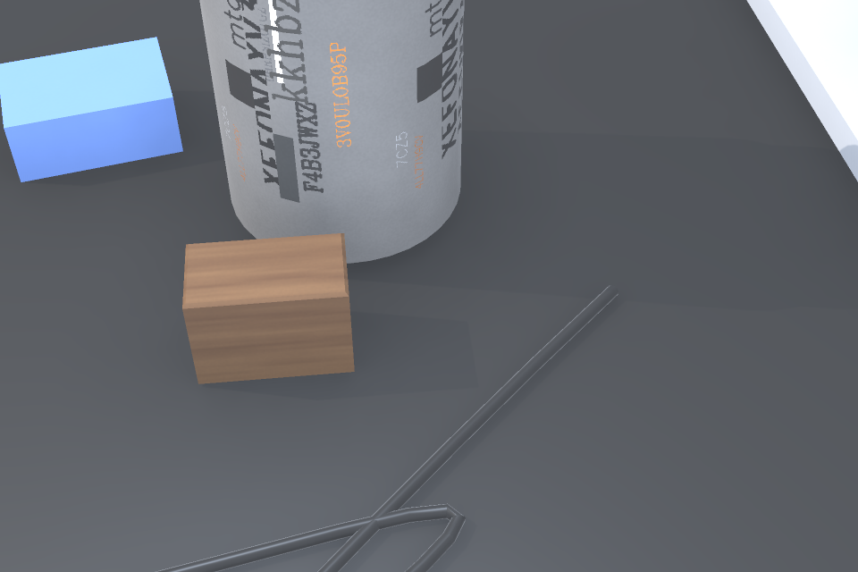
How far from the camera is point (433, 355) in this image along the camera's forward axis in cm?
33.1

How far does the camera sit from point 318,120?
0.311 meters

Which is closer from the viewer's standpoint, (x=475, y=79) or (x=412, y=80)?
(x=412, y=80)

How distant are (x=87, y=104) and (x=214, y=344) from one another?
0.106 meters

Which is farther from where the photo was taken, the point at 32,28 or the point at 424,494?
the point at 32,28

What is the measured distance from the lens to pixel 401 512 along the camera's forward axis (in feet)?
0.955

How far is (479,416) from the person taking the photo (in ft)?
1.022

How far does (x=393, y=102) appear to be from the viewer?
31.2 cm

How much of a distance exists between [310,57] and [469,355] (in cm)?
9.1

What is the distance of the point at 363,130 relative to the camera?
0.314 meters

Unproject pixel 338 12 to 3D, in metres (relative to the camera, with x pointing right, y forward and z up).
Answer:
(-0.021, 0.288, 0.064)

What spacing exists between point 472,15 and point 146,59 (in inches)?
4.83

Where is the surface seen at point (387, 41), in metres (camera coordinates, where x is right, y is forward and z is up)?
(-0.010, 0.298, 0.060)

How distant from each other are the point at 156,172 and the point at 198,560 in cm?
14.6

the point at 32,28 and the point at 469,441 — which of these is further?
the point at 32,28

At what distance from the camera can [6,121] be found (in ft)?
1.209

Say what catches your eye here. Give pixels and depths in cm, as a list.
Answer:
- block (268,307): 30.5 cm

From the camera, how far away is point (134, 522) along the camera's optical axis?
0.964 ft
